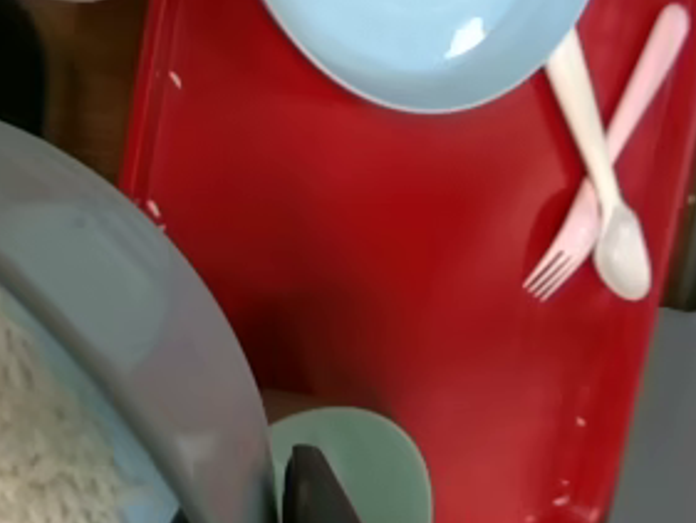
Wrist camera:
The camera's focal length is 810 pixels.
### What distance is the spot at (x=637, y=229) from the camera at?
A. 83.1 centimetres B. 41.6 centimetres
B

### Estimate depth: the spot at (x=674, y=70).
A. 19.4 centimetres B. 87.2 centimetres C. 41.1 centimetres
C

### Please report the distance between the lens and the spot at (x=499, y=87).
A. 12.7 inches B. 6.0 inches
A

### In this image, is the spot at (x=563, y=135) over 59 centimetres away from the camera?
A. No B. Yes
A

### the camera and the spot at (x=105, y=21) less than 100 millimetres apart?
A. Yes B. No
B

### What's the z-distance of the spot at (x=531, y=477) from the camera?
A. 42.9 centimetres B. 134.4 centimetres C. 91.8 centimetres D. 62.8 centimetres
A

